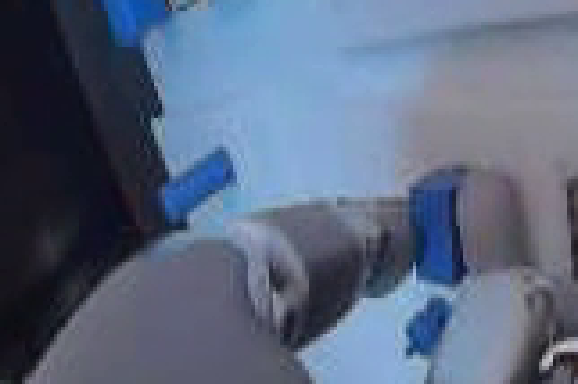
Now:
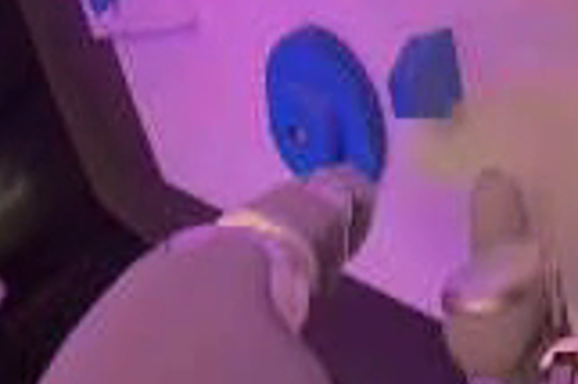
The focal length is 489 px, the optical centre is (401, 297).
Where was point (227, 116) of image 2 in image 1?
out of view
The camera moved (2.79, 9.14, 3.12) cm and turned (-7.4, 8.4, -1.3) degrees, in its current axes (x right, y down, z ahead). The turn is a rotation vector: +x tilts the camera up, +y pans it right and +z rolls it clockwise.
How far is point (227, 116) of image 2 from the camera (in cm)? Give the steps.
Match in image 1: out of view, so can't triangulate
Depth by eye: about 25.5 cm
